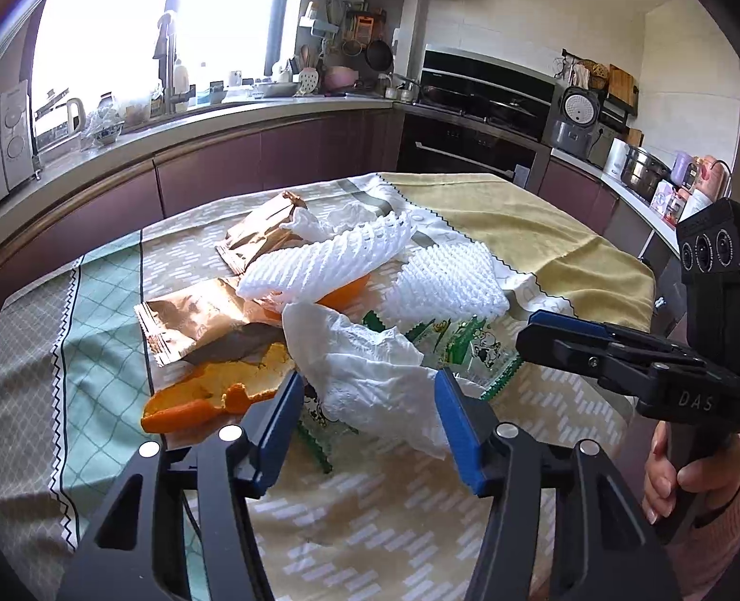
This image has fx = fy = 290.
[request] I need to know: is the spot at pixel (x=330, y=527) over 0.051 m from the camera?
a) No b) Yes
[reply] b)
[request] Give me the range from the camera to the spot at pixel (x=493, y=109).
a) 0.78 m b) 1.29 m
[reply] b)
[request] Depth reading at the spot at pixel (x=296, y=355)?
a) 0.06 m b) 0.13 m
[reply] b)
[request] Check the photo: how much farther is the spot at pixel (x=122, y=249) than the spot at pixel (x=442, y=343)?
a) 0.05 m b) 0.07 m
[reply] a)
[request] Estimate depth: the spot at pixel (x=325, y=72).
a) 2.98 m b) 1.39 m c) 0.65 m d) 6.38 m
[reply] b)
